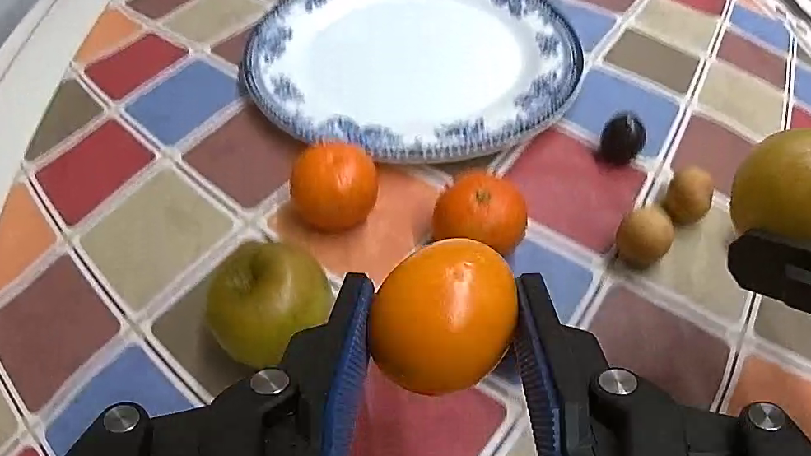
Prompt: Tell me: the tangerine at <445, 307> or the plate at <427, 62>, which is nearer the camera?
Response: Pretty sure it's the tangerine.

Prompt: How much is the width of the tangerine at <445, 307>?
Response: Just about 1 inch.

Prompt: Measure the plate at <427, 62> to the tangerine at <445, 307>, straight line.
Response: It comes to 9 inches.

